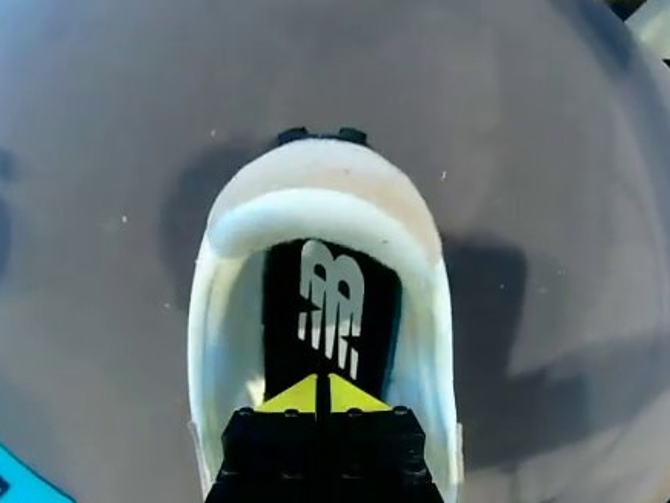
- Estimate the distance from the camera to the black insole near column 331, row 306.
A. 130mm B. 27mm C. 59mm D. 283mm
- A
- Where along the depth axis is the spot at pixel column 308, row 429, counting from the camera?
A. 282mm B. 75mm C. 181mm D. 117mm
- B
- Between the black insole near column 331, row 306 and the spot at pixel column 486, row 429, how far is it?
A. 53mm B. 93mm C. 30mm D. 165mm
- D
